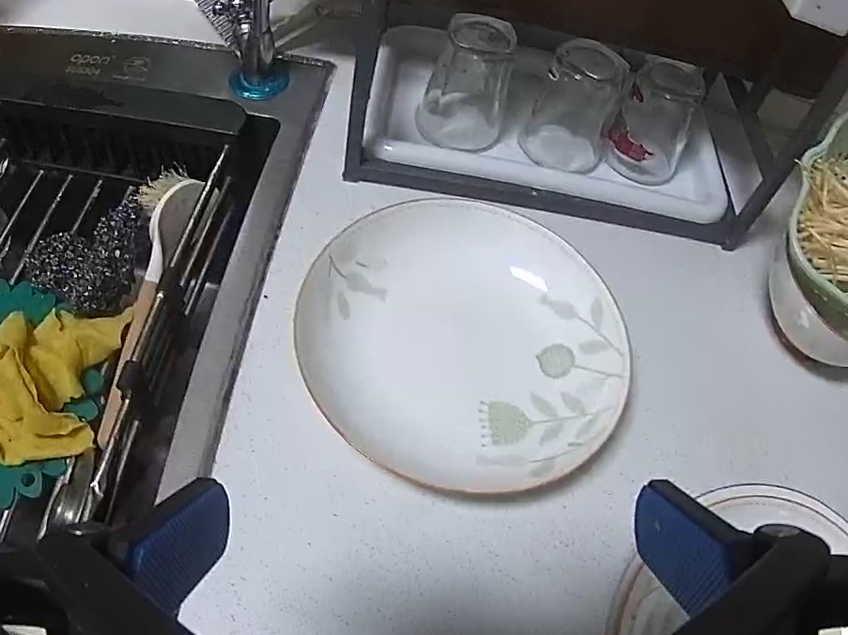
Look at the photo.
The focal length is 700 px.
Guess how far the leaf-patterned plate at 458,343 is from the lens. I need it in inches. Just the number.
16.1

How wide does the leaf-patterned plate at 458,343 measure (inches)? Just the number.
7.3

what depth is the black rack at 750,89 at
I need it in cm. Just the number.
46.0

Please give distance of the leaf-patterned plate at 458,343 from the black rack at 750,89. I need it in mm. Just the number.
291

